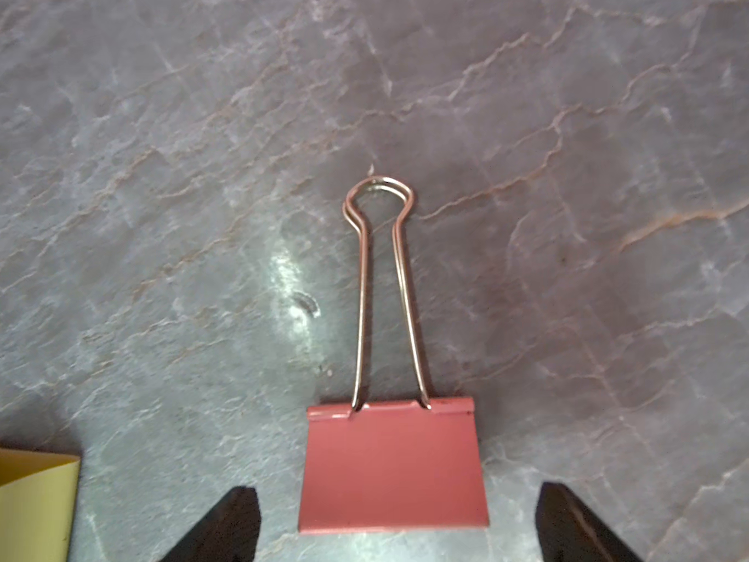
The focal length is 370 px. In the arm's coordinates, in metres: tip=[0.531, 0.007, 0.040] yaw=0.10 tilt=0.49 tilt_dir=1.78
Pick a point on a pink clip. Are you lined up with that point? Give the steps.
Pink clip: at (391, 465)
Going straight down, the gripper lands at: (394, 507)
Error right in the image: about -0.001 m
Error up in the image: about 0.007 m
Image right, in the arm's axes = (cos(yaw), sin(yaw)) = (cos(0.10), sin(0.10)) = (0.995, 0.100)
Image up, in the arm's axes = (-sin(yaw), cos(yaw)) = (-0.100, 0.995)
Move = error right * image right + error up * image up = -0.001 * (0.995, 0.100) + 0.007 * (-0.100, 0.995) = (-0.002, 0.007) m
New position = tip + move = (0.531, 0.007) + (-0.002, 0.007) = (0.529, 0.014) m
Distance to move = sqrt((-0.002)^2 + 0.007^2) = 0.007 m
Lined up (within 0.02 m)? 0.007 < 0.02, so yes
